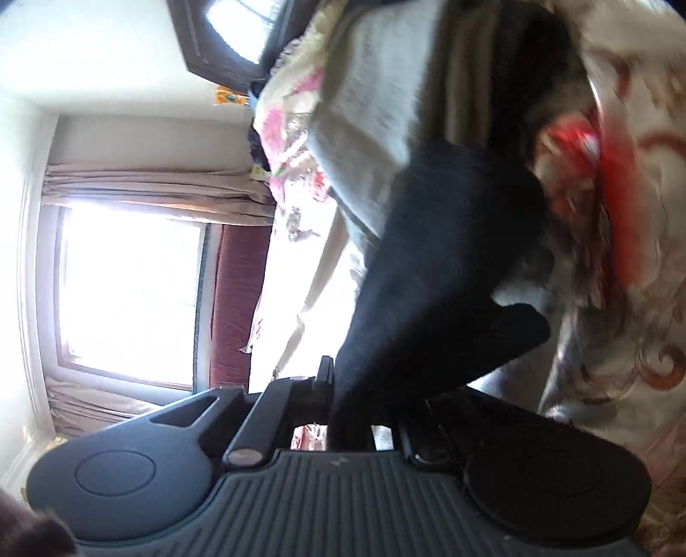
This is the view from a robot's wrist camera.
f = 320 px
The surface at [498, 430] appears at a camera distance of 2.4in.
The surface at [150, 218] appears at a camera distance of 83.6in.
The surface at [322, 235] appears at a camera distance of 22.6in.
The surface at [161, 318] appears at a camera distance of 98.7in.
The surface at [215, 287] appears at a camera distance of 97.1in.
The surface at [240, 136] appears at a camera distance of 87.4in.
